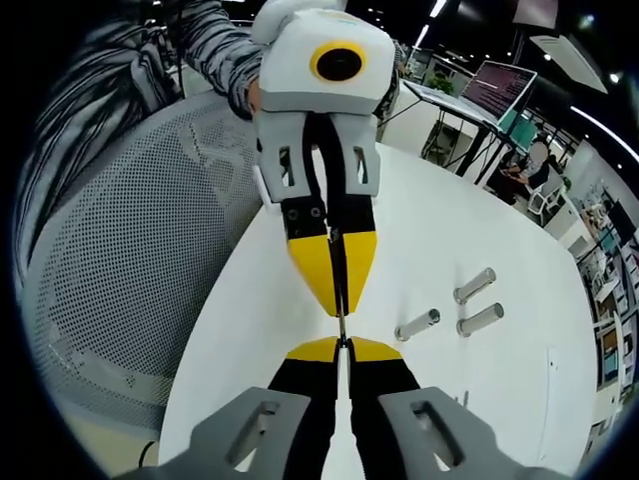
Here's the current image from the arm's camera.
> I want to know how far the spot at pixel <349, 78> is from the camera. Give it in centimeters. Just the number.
8.5
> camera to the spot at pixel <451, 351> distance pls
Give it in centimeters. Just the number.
19.8
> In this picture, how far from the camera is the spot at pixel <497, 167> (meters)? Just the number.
1.539
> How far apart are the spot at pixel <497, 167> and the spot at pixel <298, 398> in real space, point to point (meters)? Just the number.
2.387
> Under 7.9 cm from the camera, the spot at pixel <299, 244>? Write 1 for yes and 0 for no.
0
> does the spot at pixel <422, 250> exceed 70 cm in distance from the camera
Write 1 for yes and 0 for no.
0
